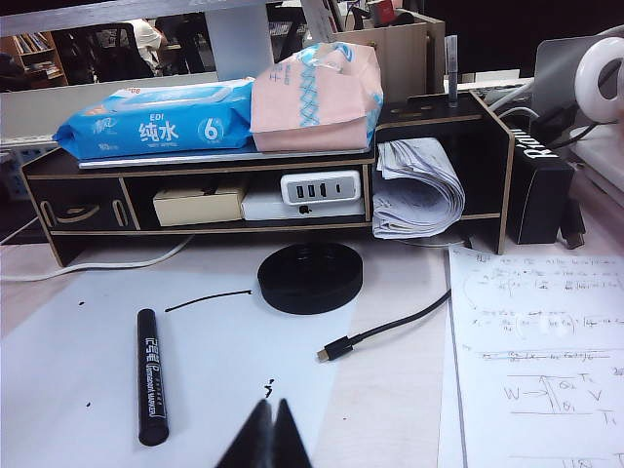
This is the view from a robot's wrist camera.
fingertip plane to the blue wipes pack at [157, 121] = 0.352 m
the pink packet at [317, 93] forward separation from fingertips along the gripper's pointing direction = 0.347 m
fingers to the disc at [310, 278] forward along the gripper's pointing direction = 0.269 m
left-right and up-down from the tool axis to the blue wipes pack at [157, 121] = 0.151 m left / 0.050 m down
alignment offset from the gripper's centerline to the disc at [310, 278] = 0.003 m left / 0.171 m down
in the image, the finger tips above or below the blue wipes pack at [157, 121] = below
